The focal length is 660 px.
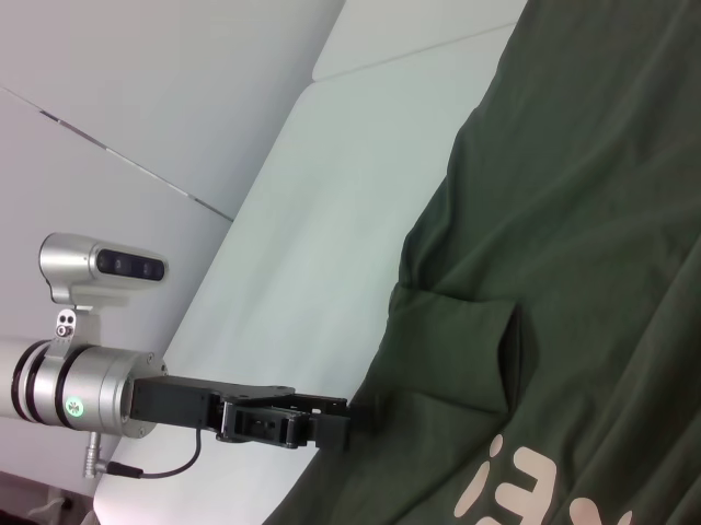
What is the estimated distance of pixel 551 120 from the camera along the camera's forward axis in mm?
452

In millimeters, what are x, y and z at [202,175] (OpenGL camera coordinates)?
(-207, 118, -886)

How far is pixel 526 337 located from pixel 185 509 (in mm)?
386

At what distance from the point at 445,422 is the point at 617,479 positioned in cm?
11.6

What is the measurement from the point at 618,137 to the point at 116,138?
634 millimetres

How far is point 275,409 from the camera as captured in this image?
1.298 ft

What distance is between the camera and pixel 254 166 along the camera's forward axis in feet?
3.003

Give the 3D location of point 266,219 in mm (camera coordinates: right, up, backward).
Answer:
(-106, 53, -776)

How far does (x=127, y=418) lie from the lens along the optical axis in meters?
0.422

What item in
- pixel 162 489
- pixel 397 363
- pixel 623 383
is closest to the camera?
pixel 623 383

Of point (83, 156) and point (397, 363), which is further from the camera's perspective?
point (83, 156)

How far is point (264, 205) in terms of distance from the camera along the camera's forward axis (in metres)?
0.801

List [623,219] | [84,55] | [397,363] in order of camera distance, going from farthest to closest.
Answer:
[84,55]
[397,363]
[623,219]

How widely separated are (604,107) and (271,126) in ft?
1.891

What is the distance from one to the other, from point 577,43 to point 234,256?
0.472 meters

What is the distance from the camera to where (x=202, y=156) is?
0.883m

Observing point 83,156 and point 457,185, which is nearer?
point 457,185

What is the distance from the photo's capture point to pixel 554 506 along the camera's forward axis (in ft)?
1.060

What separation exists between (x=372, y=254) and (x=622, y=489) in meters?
0.302

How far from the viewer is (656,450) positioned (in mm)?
292

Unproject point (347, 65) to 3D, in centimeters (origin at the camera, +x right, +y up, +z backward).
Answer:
(-1.1, 23.8, -79.3)

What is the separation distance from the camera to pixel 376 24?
0.780 metres

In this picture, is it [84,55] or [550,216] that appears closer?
[550,216]
